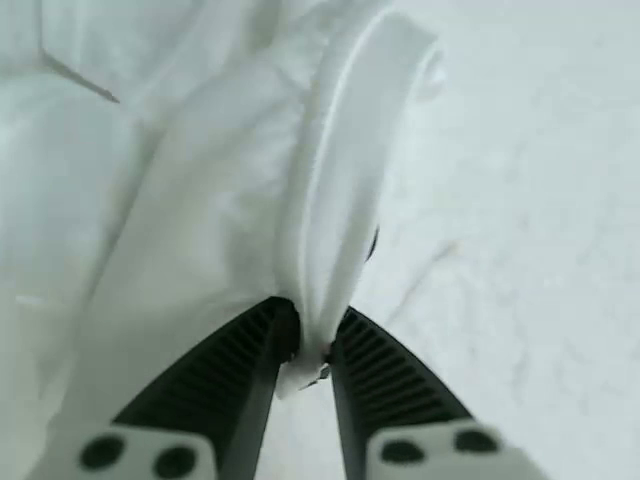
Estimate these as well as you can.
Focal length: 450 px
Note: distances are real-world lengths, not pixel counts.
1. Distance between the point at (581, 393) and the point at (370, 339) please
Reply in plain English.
They're about 138 millimeters apart.
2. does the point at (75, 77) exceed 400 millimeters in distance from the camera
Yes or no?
no
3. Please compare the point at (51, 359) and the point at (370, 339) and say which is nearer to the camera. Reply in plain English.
The point at (370, 339) is nearer.
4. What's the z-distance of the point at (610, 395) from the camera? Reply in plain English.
It's 195 millimeters away.
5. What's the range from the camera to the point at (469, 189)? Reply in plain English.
Roughly 188 millimeters from the viewpoint.
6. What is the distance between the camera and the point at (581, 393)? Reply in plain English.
About 196 millimeters.
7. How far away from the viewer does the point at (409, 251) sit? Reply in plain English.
I'd say 194 millimeters.
